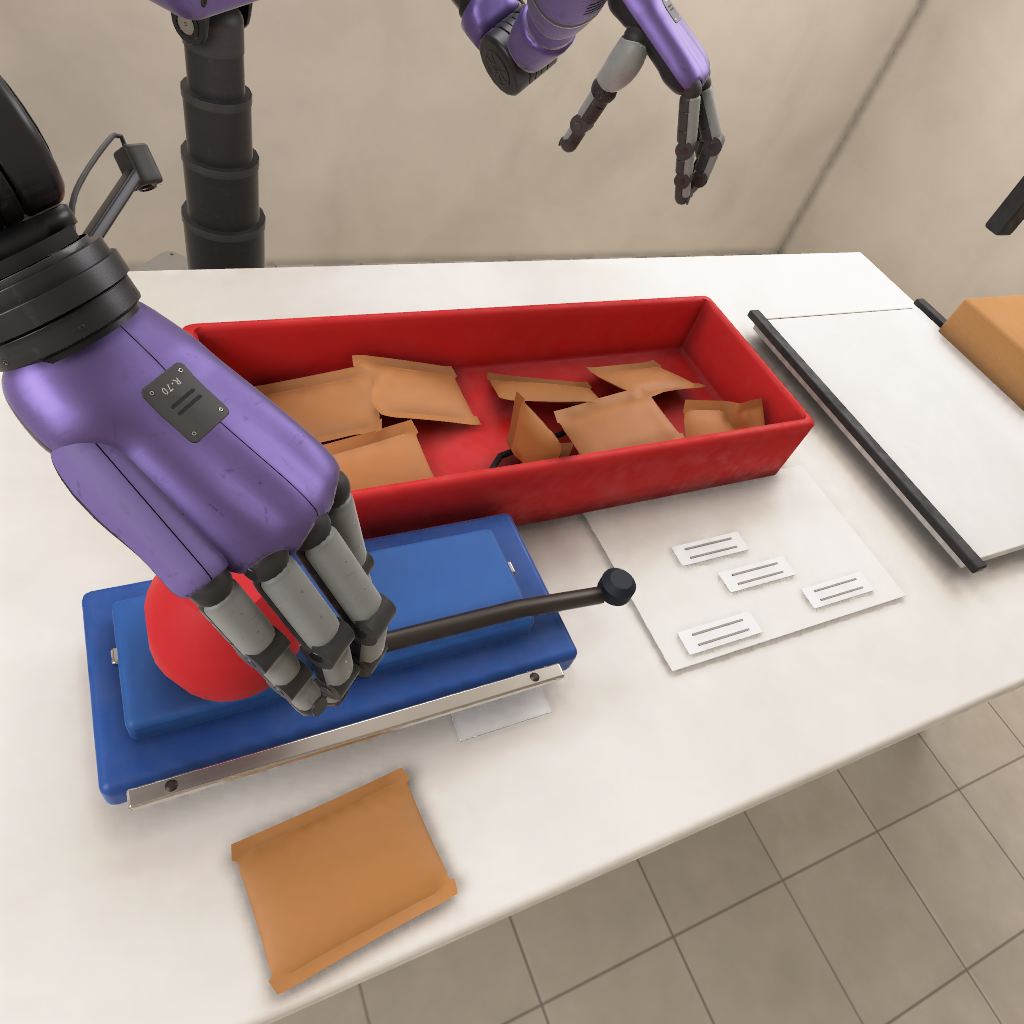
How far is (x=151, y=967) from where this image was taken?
63.1cm

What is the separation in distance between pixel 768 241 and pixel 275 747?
339.7 centimetres

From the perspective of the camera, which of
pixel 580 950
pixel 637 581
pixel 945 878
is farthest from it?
pixel 945 878

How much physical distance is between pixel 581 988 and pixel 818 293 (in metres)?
1.58

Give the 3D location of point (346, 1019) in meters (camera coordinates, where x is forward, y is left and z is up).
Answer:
(1.237, 0.285, -0.873)

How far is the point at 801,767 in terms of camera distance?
0.91m

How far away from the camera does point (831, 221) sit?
316.4cm

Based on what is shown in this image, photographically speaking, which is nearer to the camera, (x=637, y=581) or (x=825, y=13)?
(x=637, y=581)

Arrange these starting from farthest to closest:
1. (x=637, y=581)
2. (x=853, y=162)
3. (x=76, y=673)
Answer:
(x=853, y=162)
(x=637, y=581)
(x=76, y=673)

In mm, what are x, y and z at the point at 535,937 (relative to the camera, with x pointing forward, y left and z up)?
(1384, -45, -819)

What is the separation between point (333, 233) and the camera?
247.8 centimetres

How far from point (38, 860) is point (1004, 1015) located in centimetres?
183.6

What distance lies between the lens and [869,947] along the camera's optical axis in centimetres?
152.1

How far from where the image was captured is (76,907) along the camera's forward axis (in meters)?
0.65

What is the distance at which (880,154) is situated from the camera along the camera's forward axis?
114.59 inches

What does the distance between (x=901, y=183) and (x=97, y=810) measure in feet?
10.87

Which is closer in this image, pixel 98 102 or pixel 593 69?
pixel 98 102

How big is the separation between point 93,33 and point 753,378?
1840 mm

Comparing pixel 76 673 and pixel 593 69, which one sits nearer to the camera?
pixel 76 673

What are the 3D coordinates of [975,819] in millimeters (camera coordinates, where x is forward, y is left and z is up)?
(1775, -1143, -759)

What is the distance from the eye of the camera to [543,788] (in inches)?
31.98

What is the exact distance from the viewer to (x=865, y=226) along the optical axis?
302.3 cm

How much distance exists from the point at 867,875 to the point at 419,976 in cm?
101.9
